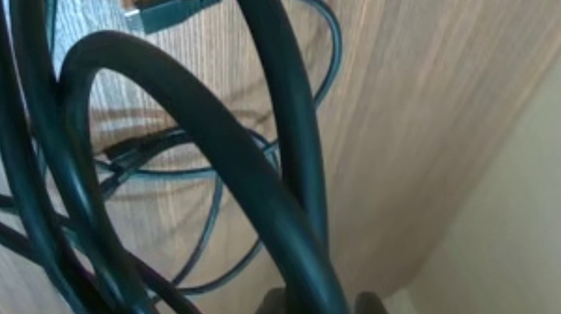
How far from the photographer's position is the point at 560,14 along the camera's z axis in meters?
0.481

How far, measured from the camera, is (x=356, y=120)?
18.08 inches

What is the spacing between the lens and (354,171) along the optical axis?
533mm

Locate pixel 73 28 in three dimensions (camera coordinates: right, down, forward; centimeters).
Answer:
(-8.9, -5.6, 26.5)

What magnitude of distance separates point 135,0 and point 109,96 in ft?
0.199

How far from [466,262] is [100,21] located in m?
0.701

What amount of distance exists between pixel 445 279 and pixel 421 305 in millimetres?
128

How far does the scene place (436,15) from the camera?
39.4 cm

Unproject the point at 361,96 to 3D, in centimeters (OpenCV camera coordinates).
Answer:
(5.9, -4.4, 43.3)

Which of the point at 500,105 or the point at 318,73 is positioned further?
the point at 500,105

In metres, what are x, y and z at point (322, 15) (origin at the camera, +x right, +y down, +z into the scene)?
(0.024, -0.080, 0.338)

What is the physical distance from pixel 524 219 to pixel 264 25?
67.6 centimetres

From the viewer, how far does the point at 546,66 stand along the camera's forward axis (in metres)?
0.558

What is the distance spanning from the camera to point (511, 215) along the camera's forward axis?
70.8 cm

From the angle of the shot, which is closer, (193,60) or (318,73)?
(193,60)

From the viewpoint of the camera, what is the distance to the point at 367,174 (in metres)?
0.555

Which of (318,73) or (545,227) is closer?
(318,73)

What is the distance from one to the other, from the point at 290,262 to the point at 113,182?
0.992 feet

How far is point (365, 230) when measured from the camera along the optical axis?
68.4 centimetres

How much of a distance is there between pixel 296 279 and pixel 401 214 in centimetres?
64.3

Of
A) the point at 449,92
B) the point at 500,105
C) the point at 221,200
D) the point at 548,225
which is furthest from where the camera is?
the point at 548,225

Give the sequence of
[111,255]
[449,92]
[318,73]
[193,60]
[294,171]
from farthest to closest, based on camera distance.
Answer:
[449,92] > [318,73] > [193,60] > [111,255] > [294,171]

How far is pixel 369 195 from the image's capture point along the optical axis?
598mm
